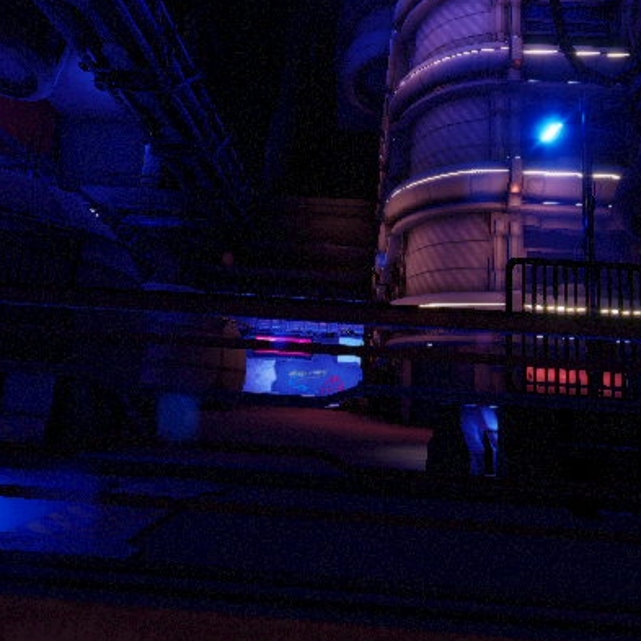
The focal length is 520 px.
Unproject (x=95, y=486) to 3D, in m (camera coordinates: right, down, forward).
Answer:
(-2.12, 1.56, 5.11)

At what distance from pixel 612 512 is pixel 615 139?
1771cm

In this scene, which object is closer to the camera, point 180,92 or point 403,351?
point 403,351

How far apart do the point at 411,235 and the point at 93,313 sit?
13.4 meters

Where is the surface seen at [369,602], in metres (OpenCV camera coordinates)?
(0.21, 1.16, 2.21)

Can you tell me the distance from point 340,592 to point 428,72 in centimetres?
2063

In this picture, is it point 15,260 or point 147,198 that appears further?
point 147,198

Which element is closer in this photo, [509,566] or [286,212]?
[509,566]

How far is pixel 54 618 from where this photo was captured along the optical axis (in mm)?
2125

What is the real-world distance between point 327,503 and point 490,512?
5.09 feet

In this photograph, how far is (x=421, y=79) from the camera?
1968 cm

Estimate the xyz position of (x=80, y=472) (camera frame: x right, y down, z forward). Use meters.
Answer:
(-2.60, 1.63, 5.87)

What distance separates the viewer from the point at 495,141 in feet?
60.7

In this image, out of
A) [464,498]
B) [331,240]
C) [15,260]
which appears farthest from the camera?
[331,240]

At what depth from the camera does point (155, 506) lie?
235 centimetres

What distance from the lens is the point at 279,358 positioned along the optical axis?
56.4m

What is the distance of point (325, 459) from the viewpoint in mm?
2339

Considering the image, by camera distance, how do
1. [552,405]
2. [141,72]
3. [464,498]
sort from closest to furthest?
[552,405] < [464,498] < [141,72]

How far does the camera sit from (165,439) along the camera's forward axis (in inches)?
94.2

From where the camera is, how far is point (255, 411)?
22882mm

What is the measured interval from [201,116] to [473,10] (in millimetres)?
11703

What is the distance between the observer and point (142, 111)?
65.8 ft

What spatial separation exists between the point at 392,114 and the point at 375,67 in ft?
36.7
